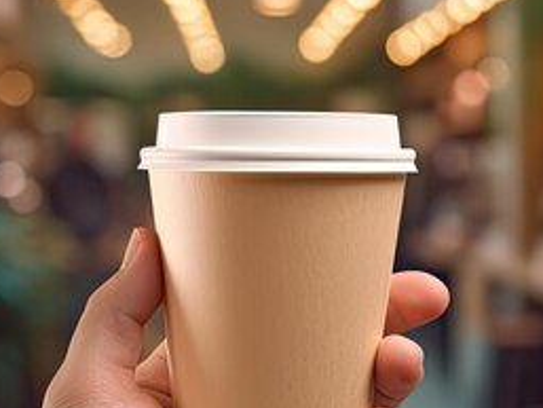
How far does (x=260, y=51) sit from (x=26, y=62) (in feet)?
12.4

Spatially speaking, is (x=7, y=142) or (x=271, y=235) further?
(x=7, y=142)

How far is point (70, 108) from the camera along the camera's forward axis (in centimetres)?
1592

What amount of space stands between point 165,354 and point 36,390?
5.11 m

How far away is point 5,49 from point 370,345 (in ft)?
40.8

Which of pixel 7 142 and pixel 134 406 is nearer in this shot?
pixel 134 406

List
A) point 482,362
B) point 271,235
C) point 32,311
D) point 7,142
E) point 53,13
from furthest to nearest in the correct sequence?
point 53,13 → point 7,142 → point 482,362 → point 32,311 → point 271,235

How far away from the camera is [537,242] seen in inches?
327

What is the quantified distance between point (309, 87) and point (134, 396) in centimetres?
1541

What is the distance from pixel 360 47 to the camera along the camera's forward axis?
17.4 m

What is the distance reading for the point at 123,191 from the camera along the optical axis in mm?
15108

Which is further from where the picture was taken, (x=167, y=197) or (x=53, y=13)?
(x=53, y=13)

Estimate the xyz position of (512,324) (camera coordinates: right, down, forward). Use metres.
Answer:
(1.38, 0.69, 7.40)

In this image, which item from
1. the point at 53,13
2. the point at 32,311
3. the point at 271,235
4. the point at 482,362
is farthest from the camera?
the point at 53,13

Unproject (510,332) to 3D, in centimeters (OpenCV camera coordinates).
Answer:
(135, 73, 727)

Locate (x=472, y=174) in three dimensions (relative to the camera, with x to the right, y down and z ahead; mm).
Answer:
(1725, -254, 11093)

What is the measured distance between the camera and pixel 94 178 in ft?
29.6

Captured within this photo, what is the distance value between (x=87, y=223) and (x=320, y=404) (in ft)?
25.7

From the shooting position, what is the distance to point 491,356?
713cm

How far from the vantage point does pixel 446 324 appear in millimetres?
9816

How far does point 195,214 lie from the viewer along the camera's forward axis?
3.47 feet

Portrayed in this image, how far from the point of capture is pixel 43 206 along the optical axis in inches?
449

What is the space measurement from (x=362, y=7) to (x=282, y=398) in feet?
37.0
